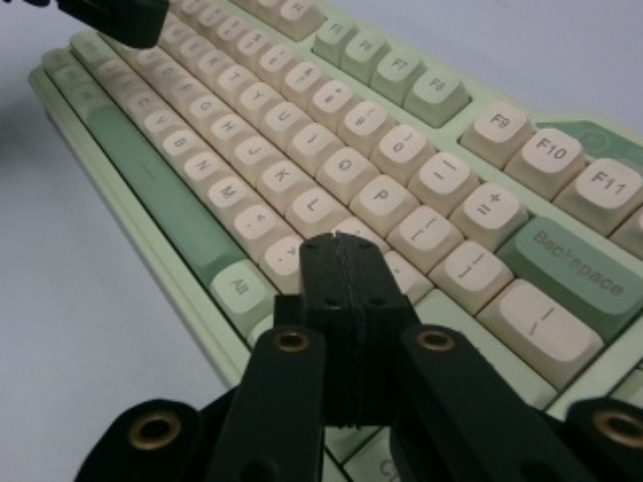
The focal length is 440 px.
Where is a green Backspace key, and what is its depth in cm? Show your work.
Location: (579, 266)
Endpoints: (555, 300), (594, 249)
Apparent span = sqrt((594 - 555)^2 + (300 - 249)^2) = 64 px
True span: about 1.8 cm
Depth = focal length * true span / apparent span = 440 * 1.8 / 64 = 12.4 cm
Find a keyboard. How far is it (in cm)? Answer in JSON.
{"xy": [294, 151], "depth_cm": 17.0}
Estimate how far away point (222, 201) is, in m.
0.163
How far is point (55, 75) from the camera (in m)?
0.236
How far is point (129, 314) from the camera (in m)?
0.178
